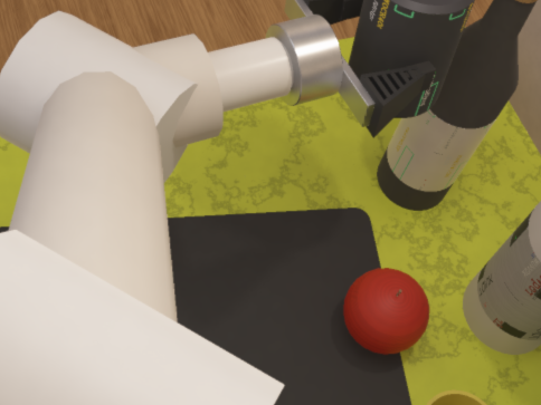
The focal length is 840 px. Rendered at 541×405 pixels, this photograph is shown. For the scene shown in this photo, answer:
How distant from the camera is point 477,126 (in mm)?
731

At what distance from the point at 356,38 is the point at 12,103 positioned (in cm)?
25.2

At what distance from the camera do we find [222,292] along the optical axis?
0.784 meters

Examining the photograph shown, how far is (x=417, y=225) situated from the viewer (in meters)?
0.852

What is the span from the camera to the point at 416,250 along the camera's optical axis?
2.749 ft

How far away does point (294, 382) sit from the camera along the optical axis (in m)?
0.753

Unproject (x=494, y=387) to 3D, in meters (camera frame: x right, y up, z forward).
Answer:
(0.207, -0.172, 0.779)

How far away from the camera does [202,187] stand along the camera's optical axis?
836 mm

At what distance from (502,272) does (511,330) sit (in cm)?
6.4

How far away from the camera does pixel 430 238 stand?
2.781ft

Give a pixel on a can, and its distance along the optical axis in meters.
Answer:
[414, 16], 0.556 meters

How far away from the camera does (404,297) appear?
731mm

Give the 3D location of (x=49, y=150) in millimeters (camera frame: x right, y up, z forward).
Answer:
(-104, 25, 398)
